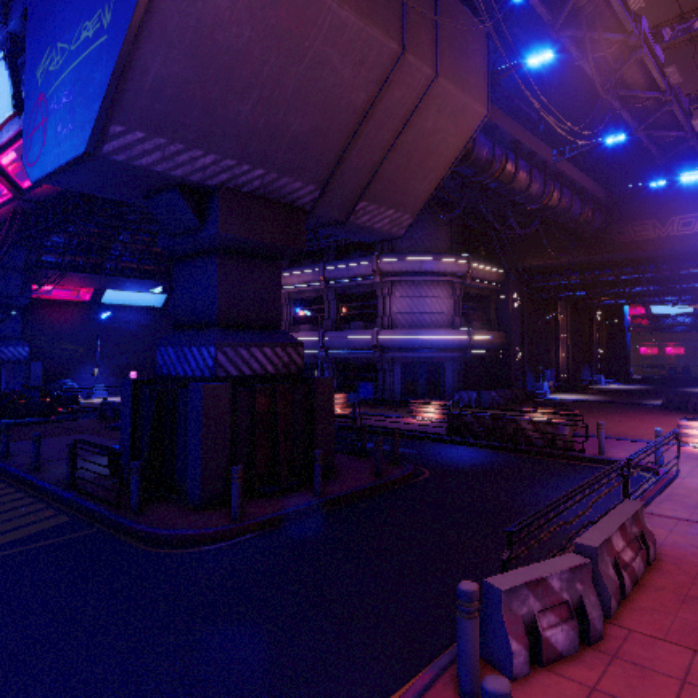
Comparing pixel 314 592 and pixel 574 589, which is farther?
pixel 314 592

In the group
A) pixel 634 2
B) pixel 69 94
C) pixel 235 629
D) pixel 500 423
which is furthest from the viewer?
pixel 500 423

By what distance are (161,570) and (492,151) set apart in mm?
17760

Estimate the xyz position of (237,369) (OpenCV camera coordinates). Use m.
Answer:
(-2.66, 0.45, 13.03)

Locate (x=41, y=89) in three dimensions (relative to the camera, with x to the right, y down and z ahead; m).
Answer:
(-7.04, -6.05, 12.37)

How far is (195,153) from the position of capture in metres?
11.7

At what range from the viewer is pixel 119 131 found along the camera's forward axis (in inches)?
417

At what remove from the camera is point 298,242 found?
14.4 metres

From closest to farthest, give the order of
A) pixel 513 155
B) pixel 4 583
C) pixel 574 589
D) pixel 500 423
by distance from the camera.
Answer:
pixel 574 589, pixel 4 583, pixel 500 423, pixel 513 155

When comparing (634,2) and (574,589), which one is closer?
(574,589)

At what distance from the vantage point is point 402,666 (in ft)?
20.2

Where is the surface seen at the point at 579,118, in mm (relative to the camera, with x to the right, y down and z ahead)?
(15310, -15300, 31756)

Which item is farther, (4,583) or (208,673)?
(4,583)

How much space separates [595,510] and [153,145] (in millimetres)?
12551

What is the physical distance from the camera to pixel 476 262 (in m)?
32.5

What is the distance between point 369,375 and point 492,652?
28090 millimetres

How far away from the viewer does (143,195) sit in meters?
13.6

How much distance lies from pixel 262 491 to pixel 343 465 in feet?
11.8

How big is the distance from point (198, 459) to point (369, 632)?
20.4 ft

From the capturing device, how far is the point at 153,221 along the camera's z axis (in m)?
34.7

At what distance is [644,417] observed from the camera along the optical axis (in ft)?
81.0

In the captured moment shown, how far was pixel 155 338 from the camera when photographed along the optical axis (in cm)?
4279

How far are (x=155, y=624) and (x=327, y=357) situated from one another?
94.0 ft
